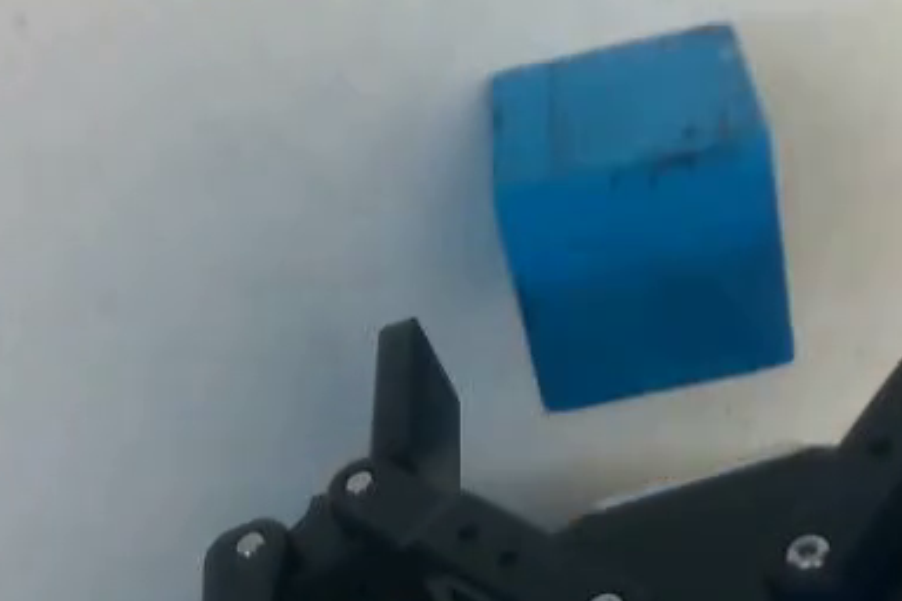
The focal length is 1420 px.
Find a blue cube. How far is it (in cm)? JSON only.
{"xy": [630, 146], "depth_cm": 24.6}
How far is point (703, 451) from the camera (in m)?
0.343
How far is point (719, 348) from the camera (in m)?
0.262
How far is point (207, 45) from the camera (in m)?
0.281
